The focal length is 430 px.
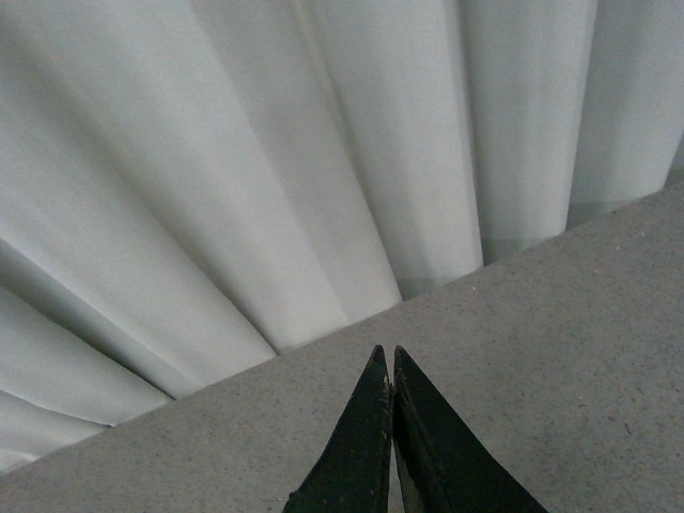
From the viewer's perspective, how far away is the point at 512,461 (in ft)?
1.239

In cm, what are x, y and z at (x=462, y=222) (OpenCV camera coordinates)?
(12.8, -4.2, 45.6)

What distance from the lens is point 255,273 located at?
430mm

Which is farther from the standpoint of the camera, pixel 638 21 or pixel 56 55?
pixel 638 21

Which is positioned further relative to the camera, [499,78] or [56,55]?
[499,78]

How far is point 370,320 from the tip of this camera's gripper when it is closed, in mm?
414

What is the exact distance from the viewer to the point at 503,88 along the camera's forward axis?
0.397 meters

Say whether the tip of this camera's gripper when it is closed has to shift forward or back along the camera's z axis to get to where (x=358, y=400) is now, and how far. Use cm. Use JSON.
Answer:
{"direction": "back", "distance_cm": 2.2}

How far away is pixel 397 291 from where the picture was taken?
1.693ft

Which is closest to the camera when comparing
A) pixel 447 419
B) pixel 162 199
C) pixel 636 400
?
pixel 447 419

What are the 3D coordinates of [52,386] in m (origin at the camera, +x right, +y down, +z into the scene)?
(-0.285, 0.123, 0.414)

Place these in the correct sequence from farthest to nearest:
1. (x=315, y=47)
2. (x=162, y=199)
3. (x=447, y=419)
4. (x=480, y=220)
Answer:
(x=480, y=220)
(x=162, y=199)
(x=315, y=47)
(x=447, y=419)

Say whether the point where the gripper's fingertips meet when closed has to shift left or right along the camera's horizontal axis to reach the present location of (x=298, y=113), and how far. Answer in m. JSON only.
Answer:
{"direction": "left", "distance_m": 0.040}

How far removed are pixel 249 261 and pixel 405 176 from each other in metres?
0.172

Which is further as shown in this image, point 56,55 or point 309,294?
point 309,294

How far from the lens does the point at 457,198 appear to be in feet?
1.407

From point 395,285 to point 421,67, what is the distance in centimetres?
25.8

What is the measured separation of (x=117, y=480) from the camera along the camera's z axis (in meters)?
0.477

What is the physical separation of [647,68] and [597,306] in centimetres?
23.7

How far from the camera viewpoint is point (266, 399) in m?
0.486

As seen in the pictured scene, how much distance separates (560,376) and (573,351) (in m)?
0.032

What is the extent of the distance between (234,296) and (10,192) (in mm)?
225

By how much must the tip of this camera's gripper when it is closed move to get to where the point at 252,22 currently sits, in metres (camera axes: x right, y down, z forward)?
(-0.063, -0.169, 0.159)

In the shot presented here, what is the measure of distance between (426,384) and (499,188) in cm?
45.2

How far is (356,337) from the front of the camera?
50.1cm

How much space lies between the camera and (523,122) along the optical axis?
41.8cm

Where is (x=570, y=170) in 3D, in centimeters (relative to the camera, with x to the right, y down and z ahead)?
(24.0, -9.6, 44.6)
